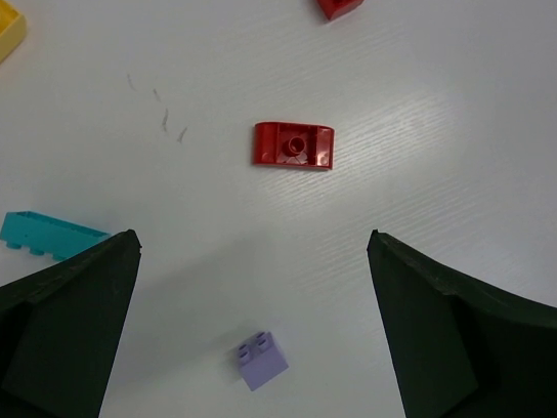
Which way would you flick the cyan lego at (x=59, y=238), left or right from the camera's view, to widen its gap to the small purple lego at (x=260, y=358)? left
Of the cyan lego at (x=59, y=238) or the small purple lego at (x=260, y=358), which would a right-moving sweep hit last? the small purple lego
